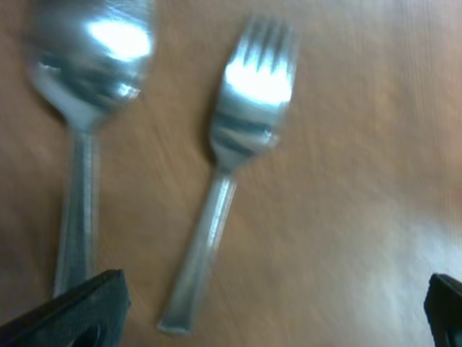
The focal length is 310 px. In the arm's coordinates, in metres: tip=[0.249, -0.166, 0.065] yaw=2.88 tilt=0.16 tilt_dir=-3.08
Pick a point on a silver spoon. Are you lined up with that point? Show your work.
Silver spoon: at (89, 52)
Going straight down, the gripper lands at: (253, 185)
Offset right in the picture ~ -0.066 m
Offset up in the picture ~ 0.066 m
Picture right, in the arm's axes = (cos(yaw), sin(yaw)) = (cos(2.88), sin(2.88)) = (-0.966, 0.259)
Picture up, in the arm's axes = (-sin(yaw), cos(yaw)) = (-0.259, -0.966)
Move = offset right * picture right + offset up * picture up = -0.066 * (-0.966, 0.259) + 0.066 * (-0.259, -0.966) = (0.047, -0.081) m
New position = tip + move = (0.249, -0.166) + (0.047, -0.081) = (0.296, -0.247) m
Distance to move = sqrt(0.047**2 + (-0.081)**2) = 0.094 m
Lined up (within 0.02 m)? 0.094 >= 0.02, so no
